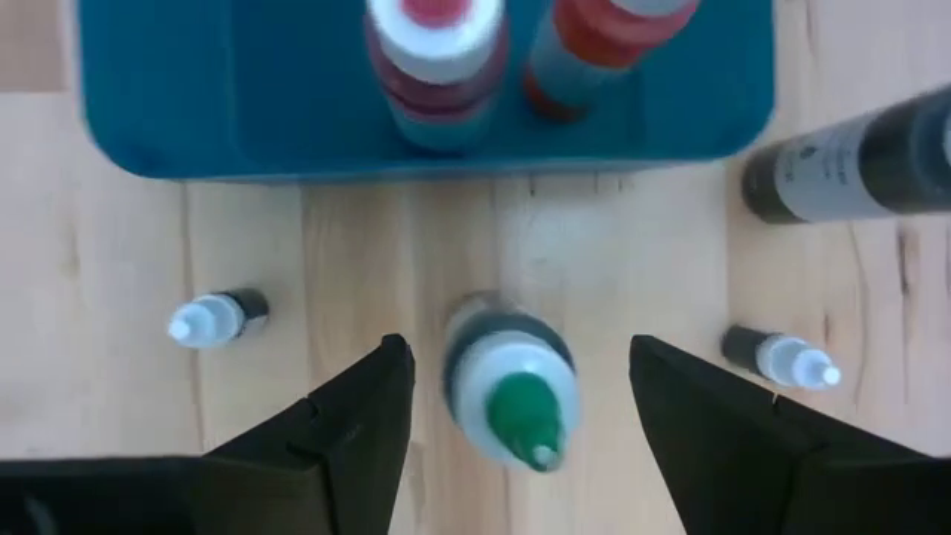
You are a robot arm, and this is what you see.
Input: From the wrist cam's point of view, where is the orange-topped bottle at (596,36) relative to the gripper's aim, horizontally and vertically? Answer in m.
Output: right 0.020, then up 0.069
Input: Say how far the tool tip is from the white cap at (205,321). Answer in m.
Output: 0.106
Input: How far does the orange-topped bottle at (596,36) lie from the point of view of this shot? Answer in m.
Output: 0.122
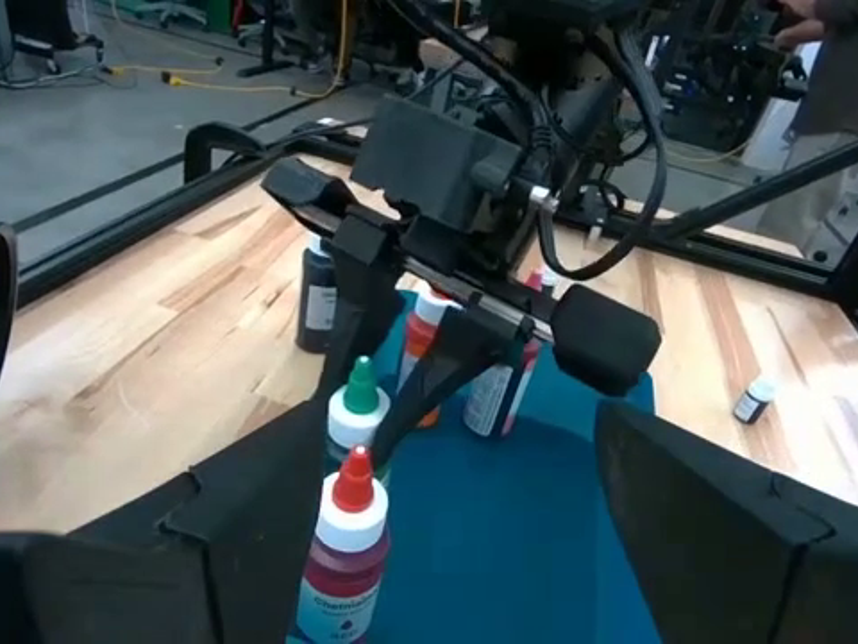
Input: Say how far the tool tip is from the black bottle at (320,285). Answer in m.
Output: 0.312
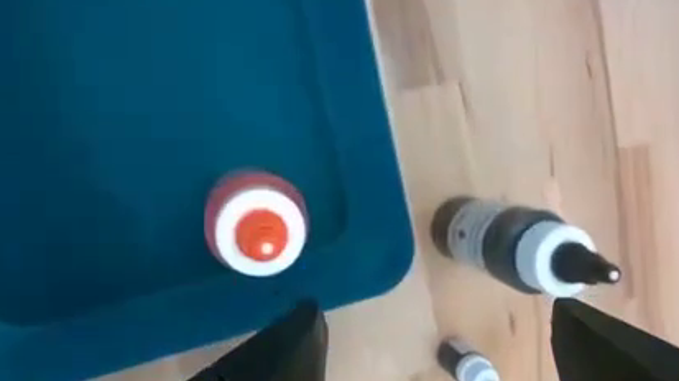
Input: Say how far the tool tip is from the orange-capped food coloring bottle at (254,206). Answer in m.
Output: 0.074
